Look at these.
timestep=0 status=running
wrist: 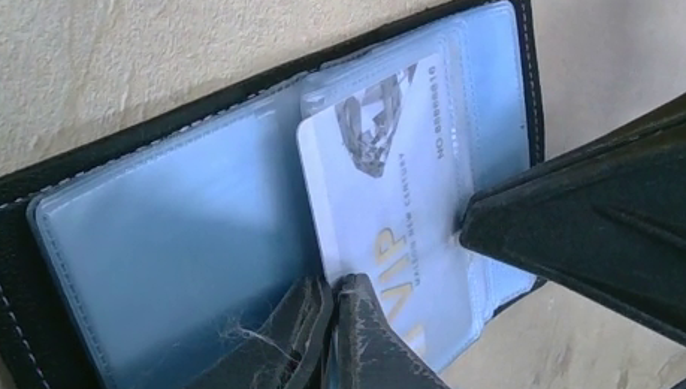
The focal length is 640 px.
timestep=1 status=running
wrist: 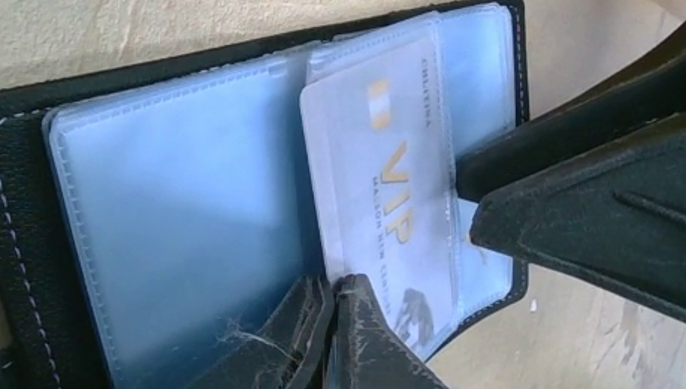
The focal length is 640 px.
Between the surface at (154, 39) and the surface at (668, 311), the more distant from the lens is the surface at (668, 311).
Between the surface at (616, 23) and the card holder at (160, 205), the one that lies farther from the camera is the surface at (616, 23).
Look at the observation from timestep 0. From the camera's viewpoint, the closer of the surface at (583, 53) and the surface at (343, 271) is the surface at (343, 271).
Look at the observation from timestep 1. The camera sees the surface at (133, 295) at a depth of 4.6 inches.
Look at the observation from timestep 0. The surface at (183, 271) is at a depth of 4.9 inches.
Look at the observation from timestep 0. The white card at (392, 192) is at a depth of 6.2 inches.
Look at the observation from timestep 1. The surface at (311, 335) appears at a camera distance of 4.0 inches.
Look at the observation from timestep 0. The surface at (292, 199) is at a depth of 5.6 inches.
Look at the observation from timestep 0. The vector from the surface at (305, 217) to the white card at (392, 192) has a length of 1.0 inches.
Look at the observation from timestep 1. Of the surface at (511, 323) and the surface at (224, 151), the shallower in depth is the surface at (224, 151).
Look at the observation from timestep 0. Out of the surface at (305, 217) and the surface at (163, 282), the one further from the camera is the surface at (305, 217).
